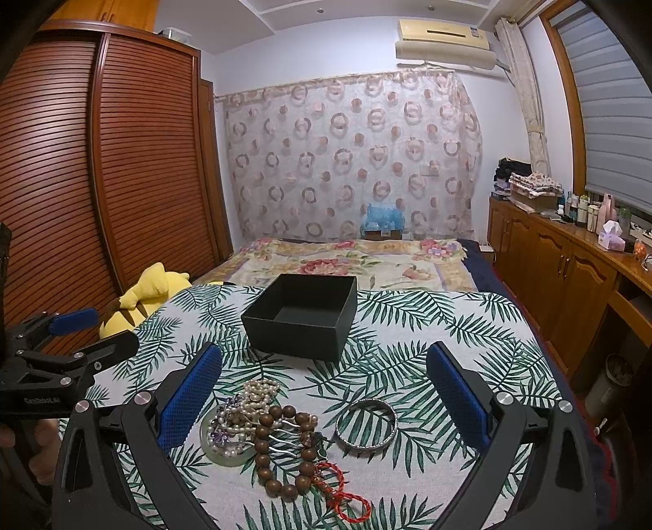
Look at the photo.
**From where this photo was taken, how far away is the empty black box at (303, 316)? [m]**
Around 0.395 metres.

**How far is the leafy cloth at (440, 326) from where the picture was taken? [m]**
Around 0.330 metres.

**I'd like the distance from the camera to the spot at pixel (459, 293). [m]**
Around 0.396 metres.

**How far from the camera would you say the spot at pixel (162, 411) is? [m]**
Around 0.062 metres.

